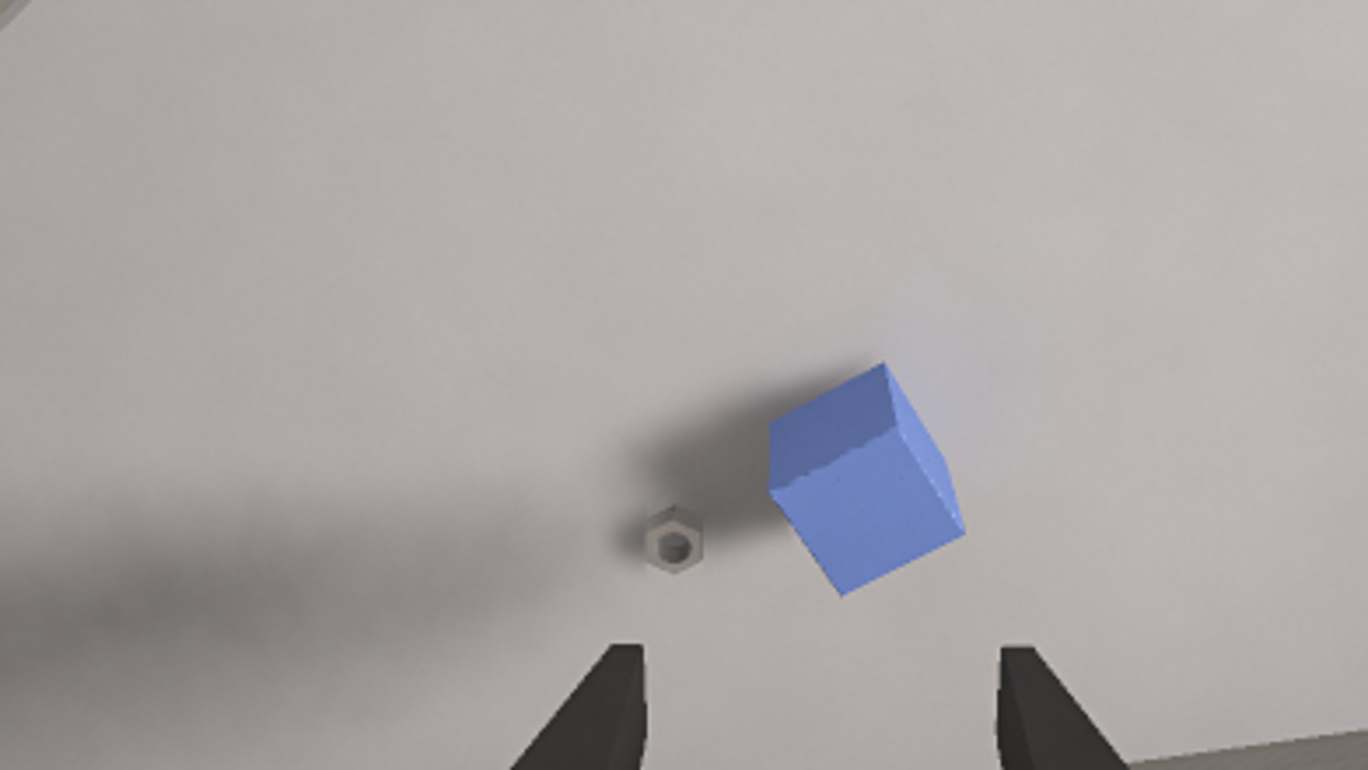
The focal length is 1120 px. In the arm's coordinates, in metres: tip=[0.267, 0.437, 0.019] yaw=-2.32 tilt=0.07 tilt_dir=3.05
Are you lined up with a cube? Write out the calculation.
Cube: at (862, 481)
Where the gripper would land: (814, 532)
Error right in the picture ~ 0.007 m
Error up in the picture ~ 0.009 m
Picture right, in the arm's axes = (cos(yaw), sin(yaw)) = (cos(-2.32), sin(-2.32)) = (-0.681, -0.732)
Picture up, in the arm's axes = (-sin(yaw), cos(yaw)) = (0.732, -0.681)
Move = error right * picture right + error up * picture up = 0.007 * (-0.681, -0.732) + 0.009 * (0.732, -0.681) = (0.002, -0.011) m
Target = tip + move = (0.267, 0.437) + (0.002, -0.011) = (0.269, 0.426) m
Length of the move = sqrt(0.002**2 + (-0.011)**2) = 0.011 m
Lined up (within 0.02 m)? 0.011 < 0.02, so yes
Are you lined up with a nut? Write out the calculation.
Nut: at (666, 551)
Where the gripper would land: (814, 532)
Error right in the picture ~ -0.025 m
Error up in the picture ~ -0.017 m
Picture right, in the arm's axes = (cos(yaw), sin(yaw)) = (cos(-2.32), sin(-2.32)) = (-0.681, -0.732)
Picture up, in the arm's axes = (-sin(yaw), cos(yaw)) = (0.732, -0.681)
Move = error right * picture right + error up * picture up = -0.025 * (-0.681, -0.732) + (-0.017) * (0.732, -0.681) = (0.005, 0.030) m
Target = tip + move = (0.267, 0.437) + (0.005, 0.030) = (0.272, 0.467) m
Length of the move = sqrt(0.005**2 + 0.030**2) = 0.030 m
Lined up (within 0.02 m)? 0.030 >= 0.02, so no
